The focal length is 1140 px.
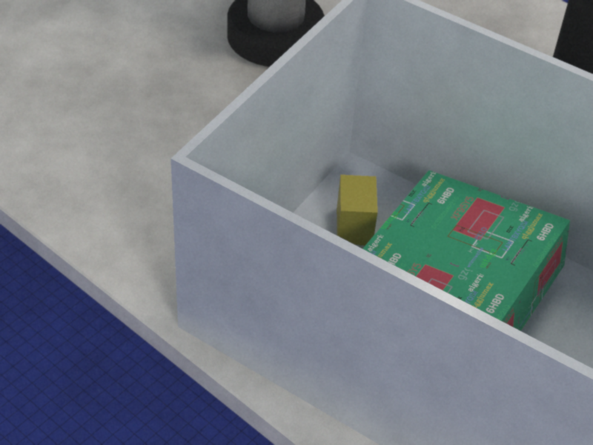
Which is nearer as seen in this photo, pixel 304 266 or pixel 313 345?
pixel 304 266

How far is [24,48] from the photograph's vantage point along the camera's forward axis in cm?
132.1

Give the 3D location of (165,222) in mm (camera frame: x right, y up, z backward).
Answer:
(-132, 0, -1151)

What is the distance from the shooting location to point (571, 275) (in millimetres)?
1126

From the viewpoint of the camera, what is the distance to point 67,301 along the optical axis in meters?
1.89

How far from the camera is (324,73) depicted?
3.512 feet

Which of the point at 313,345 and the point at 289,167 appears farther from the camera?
the point at 289,167

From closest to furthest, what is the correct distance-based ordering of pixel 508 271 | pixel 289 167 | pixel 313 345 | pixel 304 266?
1. pixel 304 266
2. pixel 313 345
3. pixel 508 271
4. pixel 289 167

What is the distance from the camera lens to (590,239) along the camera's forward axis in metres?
1.11

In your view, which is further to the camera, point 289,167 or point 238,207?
point 289,167

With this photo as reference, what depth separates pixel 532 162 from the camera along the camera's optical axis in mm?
1089

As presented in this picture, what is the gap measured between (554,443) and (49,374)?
1107mm

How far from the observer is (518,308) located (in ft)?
3.33

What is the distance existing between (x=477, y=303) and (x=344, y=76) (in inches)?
10.59

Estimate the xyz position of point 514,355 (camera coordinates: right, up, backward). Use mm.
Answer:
(154, -94, -811)

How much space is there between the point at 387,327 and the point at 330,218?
300 mm

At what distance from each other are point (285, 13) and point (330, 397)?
1.618ft

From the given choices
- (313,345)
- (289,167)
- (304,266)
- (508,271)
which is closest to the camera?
(304,266)

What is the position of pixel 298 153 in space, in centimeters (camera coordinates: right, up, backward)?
(0.2, 6.6, -110.5)

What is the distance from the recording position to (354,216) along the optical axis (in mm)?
1107

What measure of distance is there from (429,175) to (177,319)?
28.4cm

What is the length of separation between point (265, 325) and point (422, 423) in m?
0.16

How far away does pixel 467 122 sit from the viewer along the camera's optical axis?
110.4 centimetres
